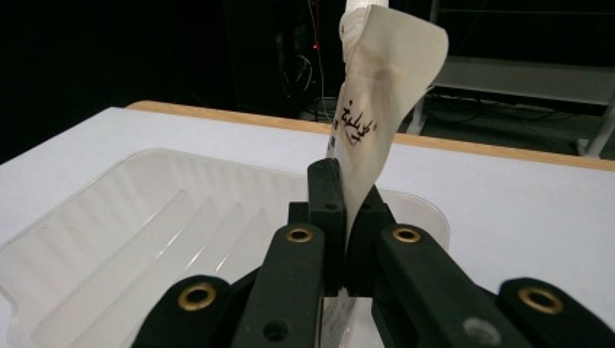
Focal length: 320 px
In the actual world, the surface at [19, 77] is how far from the surface at [457, 57] (inches)?

about 65.1 inches

How far from the camera would you say the surface at [457, 57] is (inches)?

about 57.8 inches

Camera distance of the surface at [197, 189] (inches)?

about 9.7 inches

